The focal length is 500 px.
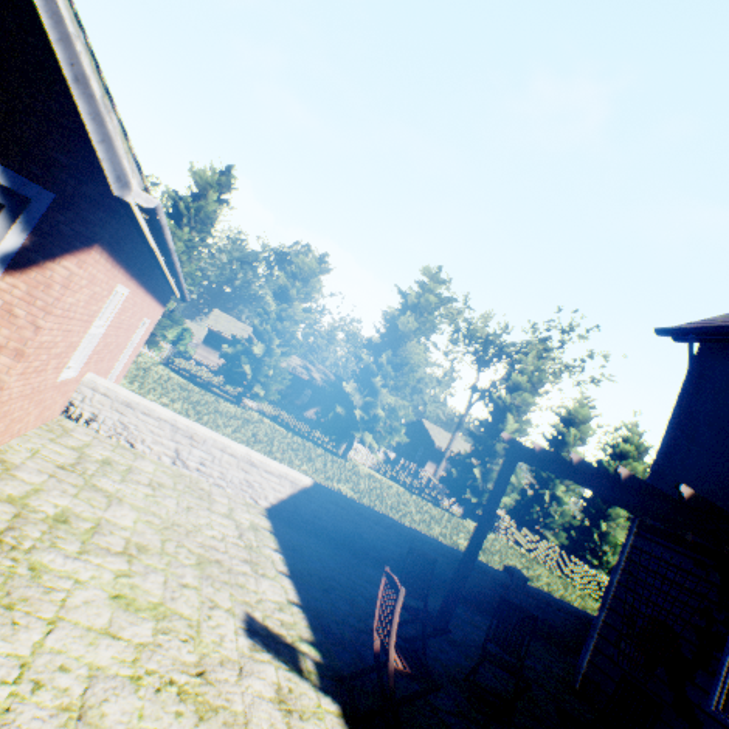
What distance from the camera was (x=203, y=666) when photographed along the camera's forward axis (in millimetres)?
4160

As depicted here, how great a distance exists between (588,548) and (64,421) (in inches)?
1528

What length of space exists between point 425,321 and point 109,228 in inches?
1114

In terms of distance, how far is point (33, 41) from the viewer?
4.83 meters

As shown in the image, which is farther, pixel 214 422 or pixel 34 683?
pixel 214 422

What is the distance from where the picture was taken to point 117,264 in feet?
20.9

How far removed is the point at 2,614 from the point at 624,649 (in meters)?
9.07

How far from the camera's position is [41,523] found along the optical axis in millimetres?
4887

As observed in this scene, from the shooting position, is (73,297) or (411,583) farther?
(411,583)

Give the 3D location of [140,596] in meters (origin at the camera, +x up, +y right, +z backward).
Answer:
(-2.04, -2.00, -4.62)

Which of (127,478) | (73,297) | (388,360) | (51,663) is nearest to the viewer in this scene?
(51,663)

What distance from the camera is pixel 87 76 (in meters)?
4.56

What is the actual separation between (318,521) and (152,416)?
12.4ft

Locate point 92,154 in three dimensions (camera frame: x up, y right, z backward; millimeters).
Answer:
(2267, -2930, -5071)

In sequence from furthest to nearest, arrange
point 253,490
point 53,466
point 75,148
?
point 253,490, point 53,466, point 75,148

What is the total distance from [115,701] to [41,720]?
49 cm

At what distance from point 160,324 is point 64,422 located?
21.1m

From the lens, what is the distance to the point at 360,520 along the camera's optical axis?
10.4 metres

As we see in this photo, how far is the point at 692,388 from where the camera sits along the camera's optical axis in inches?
385

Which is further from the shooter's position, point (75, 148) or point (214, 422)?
point (214, 422)

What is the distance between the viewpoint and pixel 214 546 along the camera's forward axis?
664 cm

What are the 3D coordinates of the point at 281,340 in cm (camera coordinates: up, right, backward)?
(156, -501, -2966)

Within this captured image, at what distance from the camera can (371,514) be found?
10.5m
